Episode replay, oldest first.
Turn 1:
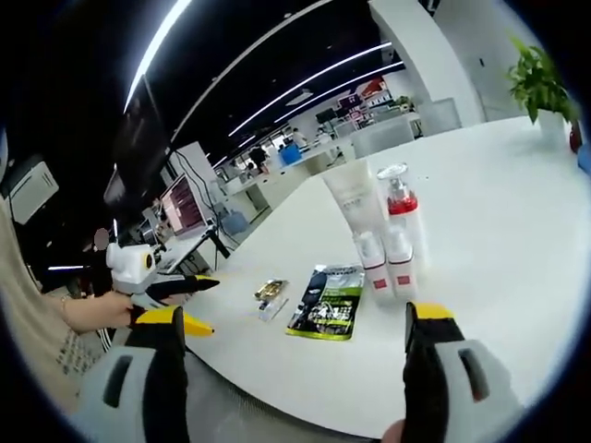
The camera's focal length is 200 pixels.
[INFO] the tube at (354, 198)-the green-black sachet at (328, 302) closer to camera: The tube
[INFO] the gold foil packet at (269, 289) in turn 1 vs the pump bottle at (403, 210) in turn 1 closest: The pump bottle
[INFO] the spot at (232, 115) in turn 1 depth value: 4.267 meters
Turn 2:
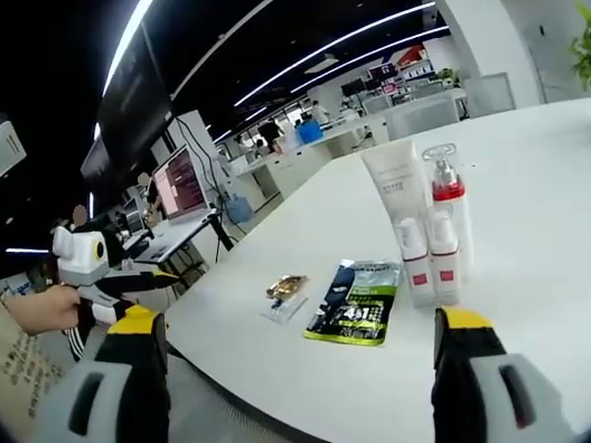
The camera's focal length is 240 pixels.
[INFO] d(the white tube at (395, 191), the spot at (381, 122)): 2.250 meters
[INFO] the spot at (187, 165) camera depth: 0.699 meters
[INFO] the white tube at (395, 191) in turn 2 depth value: 0.238 meters
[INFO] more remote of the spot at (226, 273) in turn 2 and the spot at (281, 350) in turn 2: The spot at (226, 273) in turn 2
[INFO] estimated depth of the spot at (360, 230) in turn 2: 0.484 meters
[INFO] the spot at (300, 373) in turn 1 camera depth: 0.199 meters
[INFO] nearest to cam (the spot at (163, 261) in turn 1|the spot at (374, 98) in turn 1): The spot at (163, 261) in turn 1
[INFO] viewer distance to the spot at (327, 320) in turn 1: 0.262 meters
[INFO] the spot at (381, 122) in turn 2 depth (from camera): 2.122 meters
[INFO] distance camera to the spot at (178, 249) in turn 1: 0.694 meters
